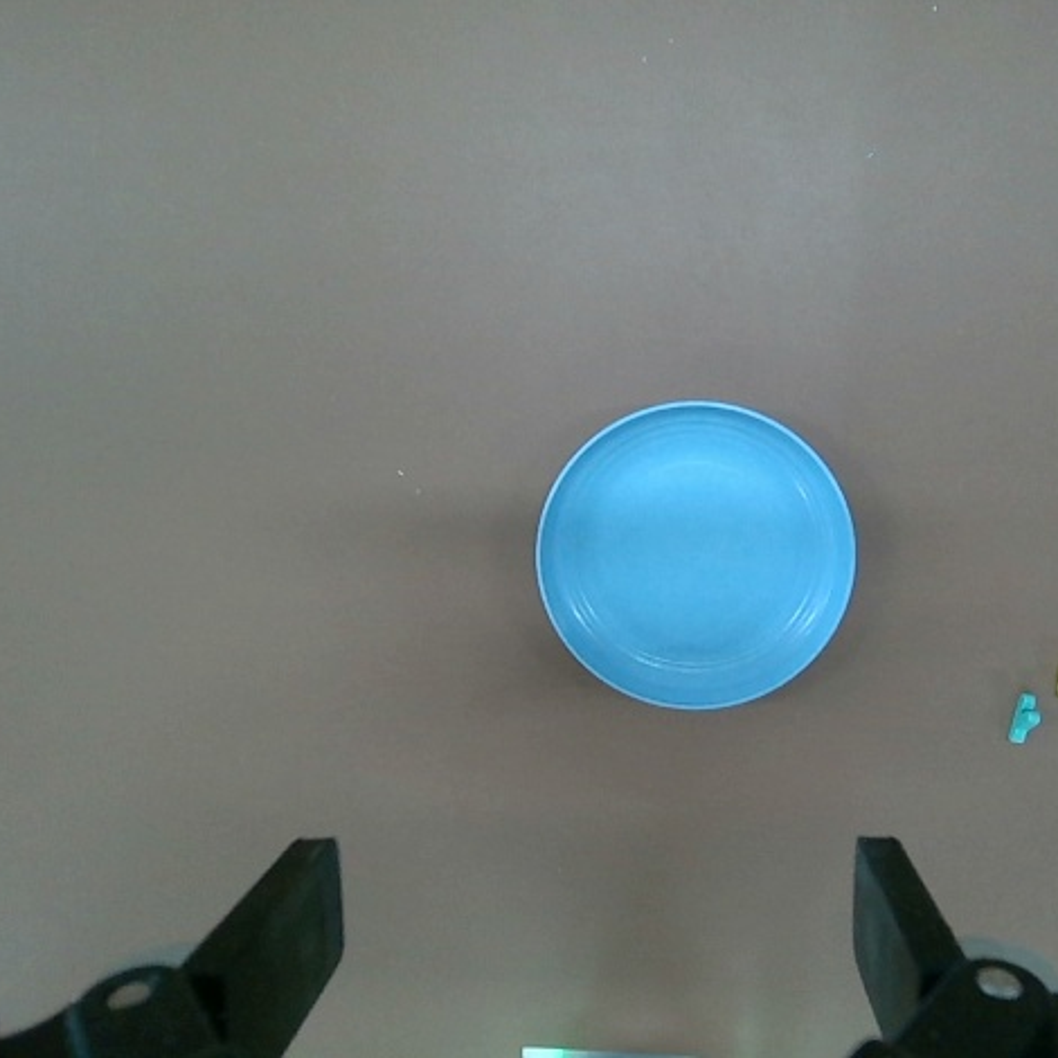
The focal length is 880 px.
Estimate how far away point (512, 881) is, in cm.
62.4
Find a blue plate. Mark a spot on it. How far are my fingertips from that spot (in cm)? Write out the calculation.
Where the fingertips would meet: at (600, 857), depth ≈ 16.4 cm
Blue plate: at (696, 530), depth ≈ 55.6 cm
Ahead = object depth - fingertip depth = 55.6 - 16.4 = 39.2 cm
Right of the fingertips ≈ 3.7 cm
Down from the fingertips ≈ -6.1 cm
Distance = √(ahead² + right² + down²) = √(39.2² + 3.7² + (-6.1)²) = 39.8 cm
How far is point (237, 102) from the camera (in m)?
0.509
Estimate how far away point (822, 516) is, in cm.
54.3
